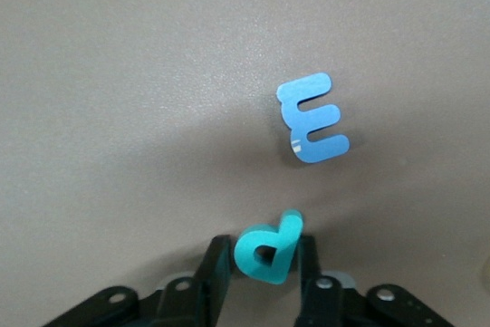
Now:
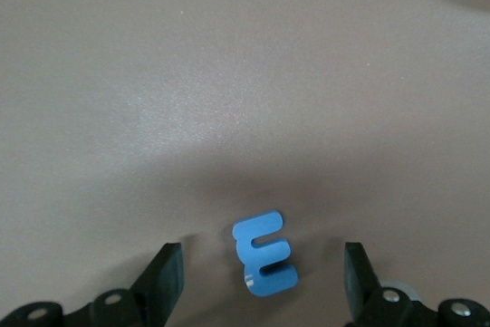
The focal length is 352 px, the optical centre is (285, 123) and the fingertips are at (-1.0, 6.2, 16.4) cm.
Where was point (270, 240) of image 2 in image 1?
[318, 104]
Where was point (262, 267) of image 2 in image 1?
[309, 132]
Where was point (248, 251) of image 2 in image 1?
[294, 114]
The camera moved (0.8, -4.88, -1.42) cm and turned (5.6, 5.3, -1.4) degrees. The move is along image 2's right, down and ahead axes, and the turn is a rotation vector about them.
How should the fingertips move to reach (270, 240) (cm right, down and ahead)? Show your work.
In image 1: (318, 104)
Lens distortion: small
With the camera's turn undone = (318, 104) rotated by (-5.6, -5.3, 1.4) degrees = (285, 139)
Disparity in y = 139 − 240 = -101 px
Pixels from centre = 139 − 123 = 16 px
Depth = (focal length × move down − pixels from centre × move ahead) ÷ disparity = (352 × (-4.88) − 16 × (-1.42)) ÷ (-101) = (-1717.76 − (-22.72)) ÷ (-101) = -1695.04 ÷ (-101) = 16.8 cm
Right of the camera = (x − centre x) × depth ÷ focal length = (270 − 285) × 16.8 ÷ 352 = -0.7 cm
Down from the camera = (y − centre y) × depth ÷ focal length = (240 − 123) × 16.8 ÷ 352 = 5.6 cm
From the fingertips = (right, down, depth) − fingertips = (-0.7, 5.6, 16.8) − (-1.0, 6.2, 16.4) = (0.3, -0.6, 0.4) cm
Is that point where the fingertips would close? yes
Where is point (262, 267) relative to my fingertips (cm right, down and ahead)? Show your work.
In image 1: (309, 132)
Lens distortion: small
With the camera's turn undone = (309, 132) rotated by (-5.6, -5.3, 1.4) degrees = (276, 167)
Disparity in y = 167 − 267 = -100 px
Pixels from centre = 167 − 123 = 44 px
Depth = (focal length × move down − pixels from centre × move ahead) ÷ disparity = (352 × (-4.88) − 44 × (-1.42)) ÷ (-100) = (-1717.76 − (-62.48)) ÷ (-100) = -1655.28 ÷ (-100) = 16.6 cm
Right of the camera = (x − centre x) × depth ÷ focal length = (262 − 285) × 16.6 ÷ 352 = -1.1 cm
Down from the camera = (y − centre y) × depth ÷ focal length = (267 − 123) × 16.6 ÷ 352 = 6.8 cm
From the fingertips = (right, down, depth) − fingertips = (-1.1, 6.8, 16.6) − (-1.0, 6.2, 16.4) = (-0.1, 0.6, 0.2) cm
Is that point where the fingertips would close? yes
